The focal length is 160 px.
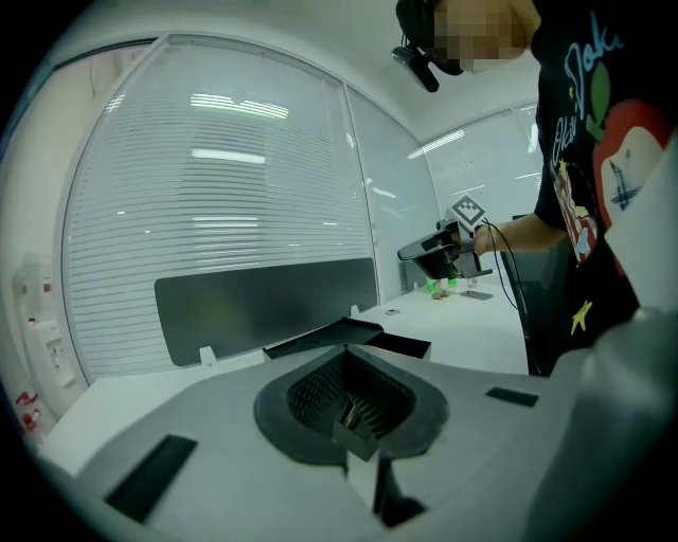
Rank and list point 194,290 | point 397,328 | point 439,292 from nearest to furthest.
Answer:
1. point 194,290
2. point 397,328
3. point 439,292

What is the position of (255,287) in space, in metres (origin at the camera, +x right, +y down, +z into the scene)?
(-0.248, 0.056, 0.429)

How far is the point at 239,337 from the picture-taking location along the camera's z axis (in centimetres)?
38.7

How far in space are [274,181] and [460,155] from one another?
191.2 centimetres

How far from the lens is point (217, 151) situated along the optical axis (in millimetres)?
384

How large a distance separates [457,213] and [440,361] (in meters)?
0.313

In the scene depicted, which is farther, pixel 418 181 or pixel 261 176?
pixel 418 181

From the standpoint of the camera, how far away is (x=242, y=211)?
445mm

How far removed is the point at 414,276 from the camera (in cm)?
101.3

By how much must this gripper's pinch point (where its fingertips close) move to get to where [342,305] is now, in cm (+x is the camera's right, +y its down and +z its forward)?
(-0.3, 9.6, 51.7)

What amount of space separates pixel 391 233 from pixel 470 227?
2.306 ft

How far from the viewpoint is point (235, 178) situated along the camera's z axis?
42.9 cm

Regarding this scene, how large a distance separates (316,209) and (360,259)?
0.951 feet

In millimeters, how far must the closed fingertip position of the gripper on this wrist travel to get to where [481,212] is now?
334

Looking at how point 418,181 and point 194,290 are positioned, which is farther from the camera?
point 418,181

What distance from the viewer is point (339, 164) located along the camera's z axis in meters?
0.713

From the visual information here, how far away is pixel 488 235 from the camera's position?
0.246 m

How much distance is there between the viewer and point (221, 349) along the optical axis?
0.351 meters

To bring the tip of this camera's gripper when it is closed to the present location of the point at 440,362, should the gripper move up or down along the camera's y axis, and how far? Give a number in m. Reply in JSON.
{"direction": "down", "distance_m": 0.155}

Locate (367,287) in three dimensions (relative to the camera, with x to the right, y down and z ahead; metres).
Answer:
(0.118, 0.089, 0.725)

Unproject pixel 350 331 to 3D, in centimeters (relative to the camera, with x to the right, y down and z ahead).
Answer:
(2.1, 15.6, 37.3)

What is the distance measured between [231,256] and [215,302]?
0.464 ft

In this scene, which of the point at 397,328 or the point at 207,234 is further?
the point at 397,328

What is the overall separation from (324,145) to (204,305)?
0.818 metres

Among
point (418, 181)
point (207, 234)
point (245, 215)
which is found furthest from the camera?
point (418, 181)

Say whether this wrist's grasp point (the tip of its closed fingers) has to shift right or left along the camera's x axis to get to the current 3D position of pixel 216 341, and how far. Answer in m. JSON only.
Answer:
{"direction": "left", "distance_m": 0.345}

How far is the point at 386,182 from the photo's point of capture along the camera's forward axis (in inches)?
37.18
